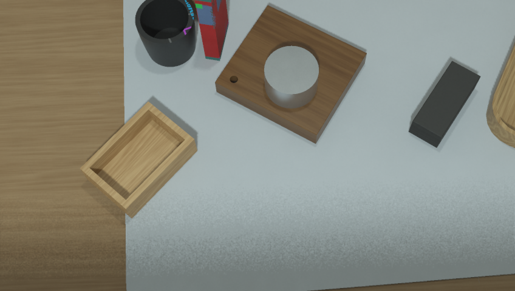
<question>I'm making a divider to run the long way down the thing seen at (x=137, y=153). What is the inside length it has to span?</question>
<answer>7.9 cm.</answer>
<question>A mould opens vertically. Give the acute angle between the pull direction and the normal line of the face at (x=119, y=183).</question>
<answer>0 degrees.</answer>
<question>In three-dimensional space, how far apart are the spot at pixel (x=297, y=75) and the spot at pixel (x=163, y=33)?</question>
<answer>16.6 cm.</answer>
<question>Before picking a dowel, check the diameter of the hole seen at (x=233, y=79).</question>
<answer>0.8 cm.</answer>
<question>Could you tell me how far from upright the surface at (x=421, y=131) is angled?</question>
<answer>0 degrees.</answer>
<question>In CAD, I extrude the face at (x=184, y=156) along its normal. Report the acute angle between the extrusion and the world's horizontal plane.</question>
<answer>0 degrees.</answer>
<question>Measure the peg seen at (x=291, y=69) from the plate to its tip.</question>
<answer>3.1 cm.</answer>
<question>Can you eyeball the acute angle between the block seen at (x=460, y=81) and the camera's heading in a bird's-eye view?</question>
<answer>38 degrees.</answer>
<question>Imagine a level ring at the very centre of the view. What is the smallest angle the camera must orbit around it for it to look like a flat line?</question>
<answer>67 degrees.</answer>
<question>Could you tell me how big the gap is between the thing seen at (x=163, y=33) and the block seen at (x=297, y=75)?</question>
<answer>4.2 cm.</answer>
